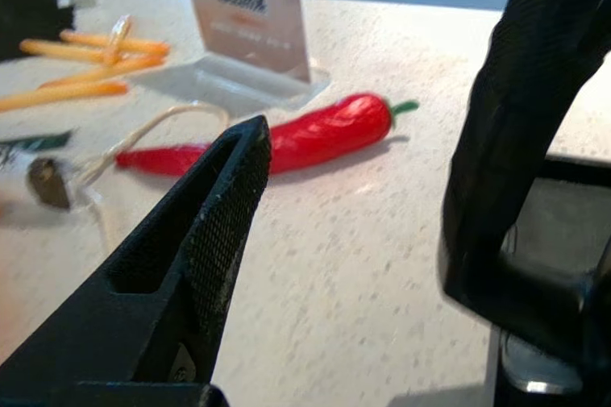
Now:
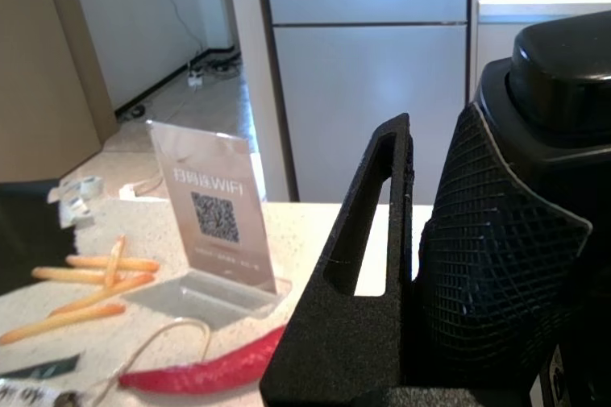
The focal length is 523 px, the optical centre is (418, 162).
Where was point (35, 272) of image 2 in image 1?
[23, 44]
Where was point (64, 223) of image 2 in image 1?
[61, 2]
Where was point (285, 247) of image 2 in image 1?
[322, 41]
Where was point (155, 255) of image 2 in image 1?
[165, 39]
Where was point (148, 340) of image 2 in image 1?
[153, 122]
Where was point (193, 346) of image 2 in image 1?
[208, 131]
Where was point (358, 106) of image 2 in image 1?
out of view
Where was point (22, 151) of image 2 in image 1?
out of view
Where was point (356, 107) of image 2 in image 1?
out of view
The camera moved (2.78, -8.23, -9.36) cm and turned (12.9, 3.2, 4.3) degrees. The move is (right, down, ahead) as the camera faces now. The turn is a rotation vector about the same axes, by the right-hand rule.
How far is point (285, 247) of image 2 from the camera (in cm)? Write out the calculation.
In image 1: (322, 41)
Lens distortion: small
Corrected for the turn = (322, 41) rotated by (-12.9, -3.2, -4.3) degrees = (290, 169)
Parallax in y = 169 - 247 = -78 px
Pixels from centre = 169 - 162 = 7 px
Depth = (focal length * move down - pixels from centre * move ahead) / parallax = (523 * (-8.23) - 7 * (-9.36)) / (-78) = (-4304.29 - (-65.52)) / (-78) = -4238.77 / (-78) = 54.3 cm
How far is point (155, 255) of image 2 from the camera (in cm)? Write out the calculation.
In image 1: (165, 39)
Lens distortion: small
Corrected for the turn = (165, 39) rotated by (-12.9, -3.2, -4.3) degrees = (130, 177)
Parallax in y = 177 - 255 = -78 px
Pixels from centre = 177 - 162 = 15 px
Depth = (focal length * move down - pixels from centre * move ahead) / parallax = (523 * (-8.23) - 15 * (-9.36)) / (-78) = (-4304.29 - (-140.4)) / (-78) = -4163.89 / (-78) = 53.4 cm
